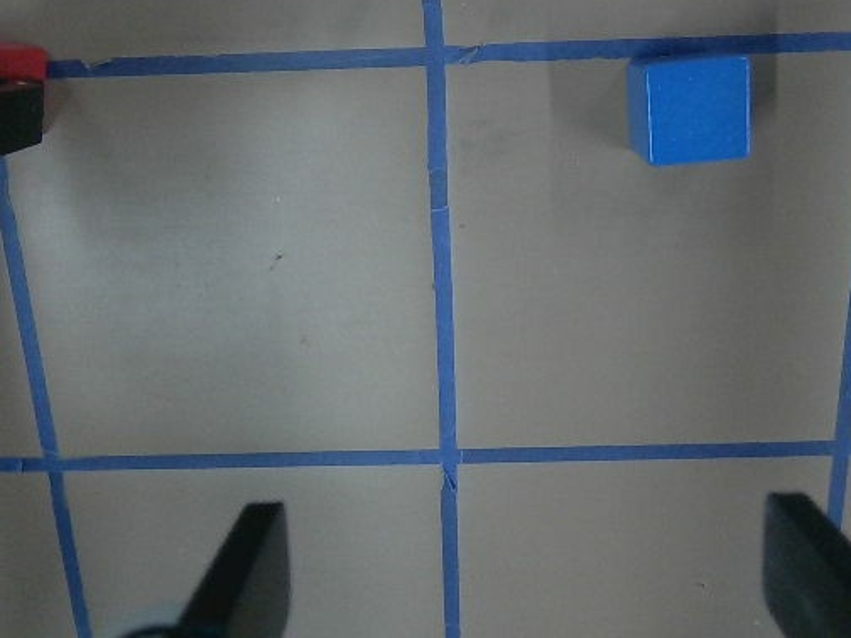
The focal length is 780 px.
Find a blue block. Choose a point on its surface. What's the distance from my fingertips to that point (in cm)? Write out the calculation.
Where the fingertips would meet: at (521, 517), depth ≈ 16.0 cm
Blue block: at (689, 105), depth ≈ 37.5 cm
Ahead = object depth - fingertip depth = 37.5 - 16.0 = 21.5 cm
Right of the fingertips ≈ 9.7 cm
Down from the fingertips ≈ -12.0 cm
Straight-line distance = √(ahead² + right² + down²) = √(21.5² + 9.7² + (-12.0)²) = 26.5 cm
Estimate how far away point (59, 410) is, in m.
0.477
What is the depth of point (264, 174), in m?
0.438
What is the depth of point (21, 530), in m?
0.499
